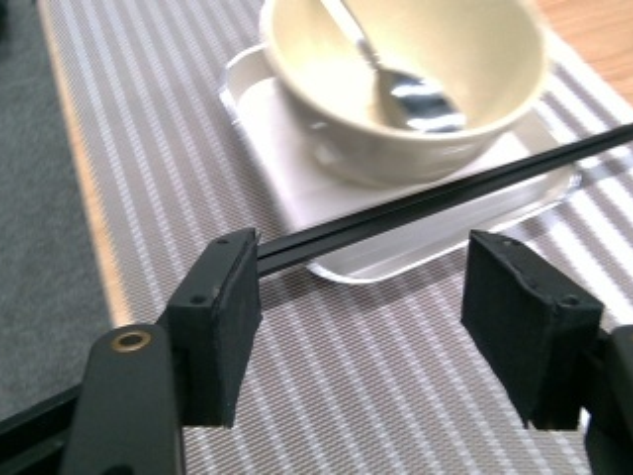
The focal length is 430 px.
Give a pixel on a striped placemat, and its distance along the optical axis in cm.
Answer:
(151,149), 22.8 cm

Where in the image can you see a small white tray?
[291,127]

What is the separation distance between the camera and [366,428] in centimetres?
16.8

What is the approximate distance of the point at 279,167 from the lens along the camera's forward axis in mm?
224

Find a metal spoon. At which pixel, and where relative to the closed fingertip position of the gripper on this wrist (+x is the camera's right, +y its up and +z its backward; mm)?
(400,90), offset (29, 79, -94)

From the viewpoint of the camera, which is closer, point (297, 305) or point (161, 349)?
point (161, 349)

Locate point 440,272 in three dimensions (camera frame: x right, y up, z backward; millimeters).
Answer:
(58, -16, -200)

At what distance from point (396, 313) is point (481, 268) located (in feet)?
0.33

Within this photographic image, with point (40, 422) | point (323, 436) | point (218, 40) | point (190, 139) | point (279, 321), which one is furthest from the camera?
point (218, 40)

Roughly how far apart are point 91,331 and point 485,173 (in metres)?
0.84

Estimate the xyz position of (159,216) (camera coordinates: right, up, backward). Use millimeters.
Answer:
(-76, 10, -209)

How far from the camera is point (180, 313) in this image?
72 mm

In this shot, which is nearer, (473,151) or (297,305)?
(473,151)

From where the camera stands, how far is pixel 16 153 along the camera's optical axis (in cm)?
102.0

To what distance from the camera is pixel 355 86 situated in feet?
0.77

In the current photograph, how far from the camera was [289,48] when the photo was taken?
19.5 centimetres

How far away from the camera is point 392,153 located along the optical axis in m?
0.16

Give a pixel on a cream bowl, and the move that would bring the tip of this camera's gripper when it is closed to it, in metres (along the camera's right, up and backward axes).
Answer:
(400,153), offset (0.020, 0.039, -0.046)

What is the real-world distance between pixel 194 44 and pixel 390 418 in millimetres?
239

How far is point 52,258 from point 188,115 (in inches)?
32.41

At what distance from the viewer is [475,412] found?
0.17 meters
